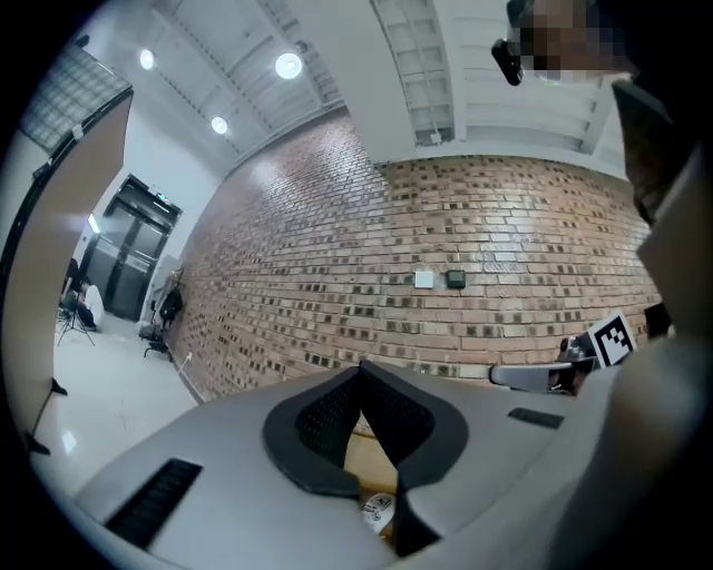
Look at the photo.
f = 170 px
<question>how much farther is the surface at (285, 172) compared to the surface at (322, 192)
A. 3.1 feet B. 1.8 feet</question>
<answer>B</answer>
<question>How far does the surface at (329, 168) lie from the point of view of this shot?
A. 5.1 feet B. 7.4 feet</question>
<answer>A</answer>
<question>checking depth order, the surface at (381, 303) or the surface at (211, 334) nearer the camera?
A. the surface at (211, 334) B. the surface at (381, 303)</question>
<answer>B</answer>
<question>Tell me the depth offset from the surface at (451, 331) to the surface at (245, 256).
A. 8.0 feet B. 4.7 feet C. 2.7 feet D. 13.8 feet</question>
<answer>C</answer>
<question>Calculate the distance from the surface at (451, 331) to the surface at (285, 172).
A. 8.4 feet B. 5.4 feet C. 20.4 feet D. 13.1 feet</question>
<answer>A</answer>
